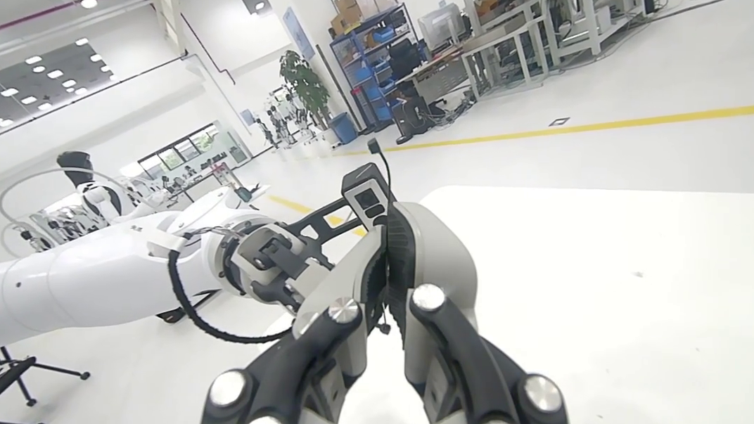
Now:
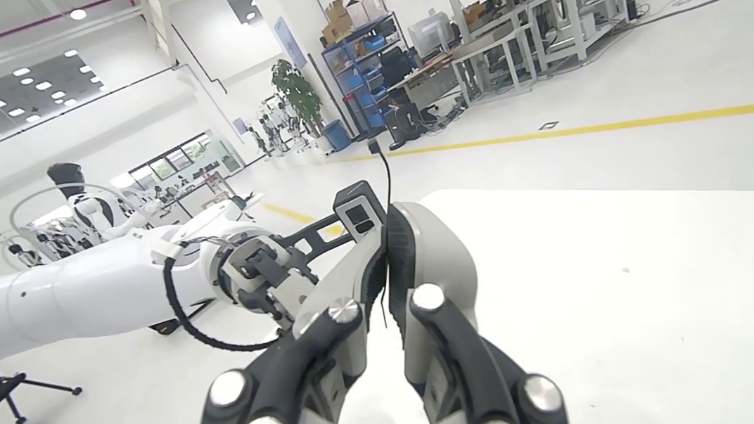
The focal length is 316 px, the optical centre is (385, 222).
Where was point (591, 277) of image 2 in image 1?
[601, 278]
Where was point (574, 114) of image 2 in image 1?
[586, 110]
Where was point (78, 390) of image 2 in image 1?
[86, 375]
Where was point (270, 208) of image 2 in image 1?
[275, 200]
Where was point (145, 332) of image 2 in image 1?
[151, 320]
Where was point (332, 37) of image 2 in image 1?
[341, 28]
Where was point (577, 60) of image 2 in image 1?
[591, 55]
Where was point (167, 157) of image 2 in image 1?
[175, 147]
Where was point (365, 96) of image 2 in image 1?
[373, 89]
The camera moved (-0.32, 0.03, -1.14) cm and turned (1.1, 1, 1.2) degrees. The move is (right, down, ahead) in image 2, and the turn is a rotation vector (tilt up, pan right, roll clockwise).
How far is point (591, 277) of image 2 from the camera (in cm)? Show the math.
Match in image 1: (601, 278)
Lens distortion: small
Without the rotation = (601, 278) rotated by (-1.1, -1, -1.2) degrees = (595, 279)
Shift in x = 595 - 591 = 4 px, too small to triangulate
Depth by eye ~ 40.7 cm
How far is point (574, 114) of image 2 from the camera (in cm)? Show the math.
Match in image 1: (586, 110)
Lens distortion: small
Without the rotation = (586, 110) rotated by (-1.1, -1, -1.2) degrees = (575, 114)
Shift in x = 575 - 574 = 1 px, too small to triangulate
Depth by eye ~ 248.4 cm
